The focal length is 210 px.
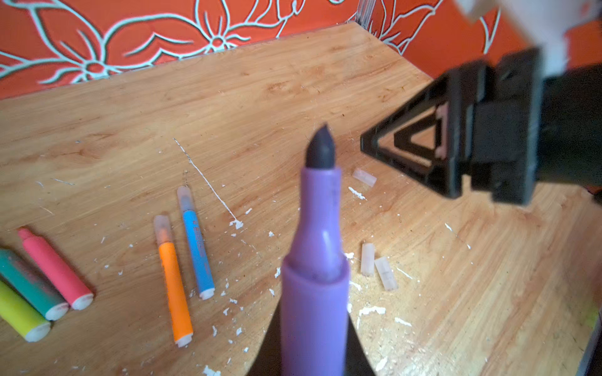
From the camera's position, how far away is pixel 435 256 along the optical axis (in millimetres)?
283

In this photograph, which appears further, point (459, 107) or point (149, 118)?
point (149, 118)

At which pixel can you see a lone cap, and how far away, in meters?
(364,178), 0.323 meters

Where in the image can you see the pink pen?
(53, 268)

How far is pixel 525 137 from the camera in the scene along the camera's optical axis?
0.300 feet

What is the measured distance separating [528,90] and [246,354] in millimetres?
275

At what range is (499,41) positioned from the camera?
454 mm

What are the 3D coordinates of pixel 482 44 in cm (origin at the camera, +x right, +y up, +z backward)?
(40.1, 28.9, -47.9)

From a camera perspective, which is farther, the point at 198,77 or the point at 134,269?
the point at 198,77

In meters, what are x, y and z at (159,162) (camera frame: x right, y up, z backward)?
(-0.213, 0.025, -0.305)

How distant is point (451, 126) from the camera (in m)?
0.111

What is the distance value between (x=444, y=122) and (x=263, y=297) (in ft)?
0.750

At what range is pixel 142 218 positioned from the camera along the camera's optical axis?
10.34 inches

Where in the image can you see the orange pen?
[172,276]

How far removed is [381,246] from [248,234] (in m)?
0.174

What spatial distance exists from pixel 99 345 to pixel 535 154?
35.9 centimetres

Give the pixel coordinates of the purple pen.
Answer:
(314, 276)

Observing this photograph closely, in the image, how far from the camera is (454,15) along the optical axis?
0.497 meters

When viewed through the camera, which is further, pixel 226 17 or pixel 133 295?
pixel 226 17

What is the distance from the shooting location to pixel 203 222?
0.882ft

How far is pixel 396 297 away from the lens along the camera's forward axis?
25.1 centimetres
